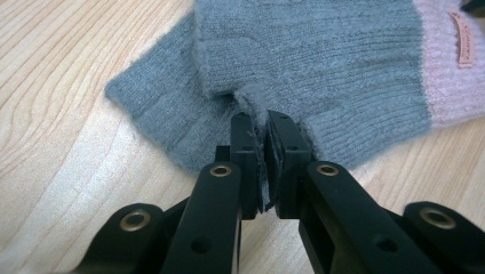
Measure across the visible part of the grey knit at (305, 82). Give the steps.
Physical size ≈ 15.6 cm
Edge pixels: (106, 87), (420, 80)
Size in pixels = √((420 - 106)² + (87 - 80)²) = 314 px
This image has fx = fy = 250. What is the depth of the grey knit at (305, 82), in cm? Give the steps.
Distance from the camera = focal length × physical size / size in pixels = 250 × 15.6 / 314 = 12.4 cm
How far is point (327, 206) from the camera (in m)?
0.060
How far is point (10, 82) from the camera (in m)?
0.118
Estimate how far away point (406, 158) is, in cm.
12.5
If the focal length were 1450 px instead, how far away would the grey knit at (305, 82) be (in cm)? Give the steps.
Distance from the camera = focal length × physical size / size in pixels = 1450 × 15.6 / 314 = 72.0 cm
